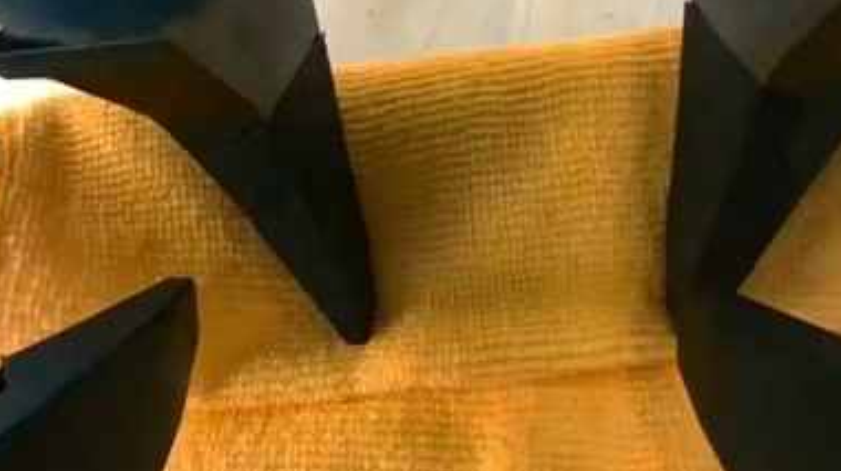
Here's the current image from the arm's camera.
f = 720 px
Query: What lateral correction lines the TCP up with the towel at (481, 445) (mm)? Digits only. Count right as positive.
Result: 8
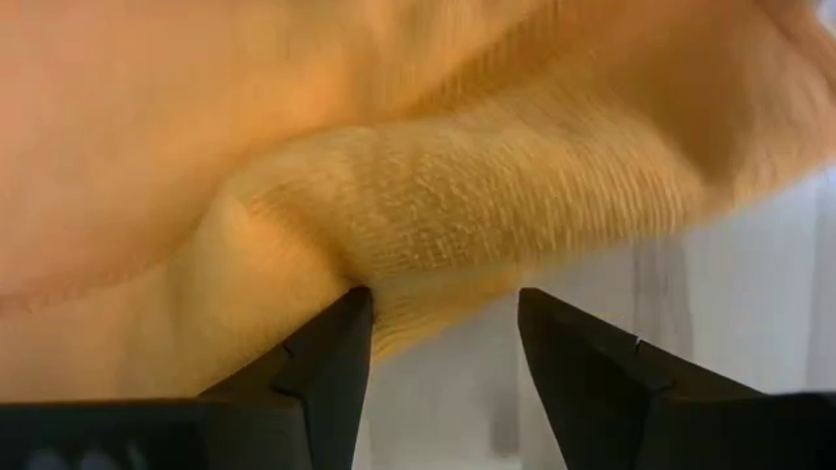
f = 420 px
Query: What lateral correction lines the TCP up with the towel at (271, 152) (mm)? Digits only. Count right as positive.
Result: -46
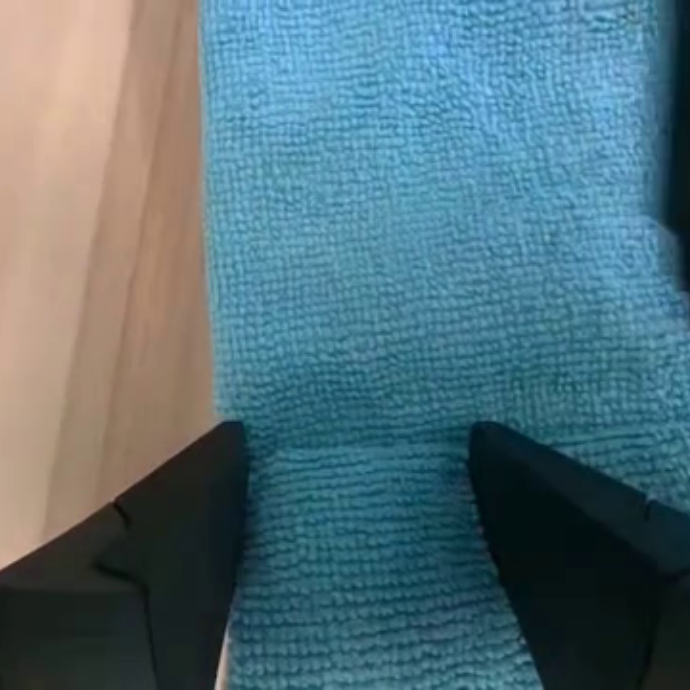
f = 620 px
Query: What lateral correction lines the TCP up with the turquoise towel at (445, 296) (mm)? Digits only. Use signs: + is right.
Result: 12
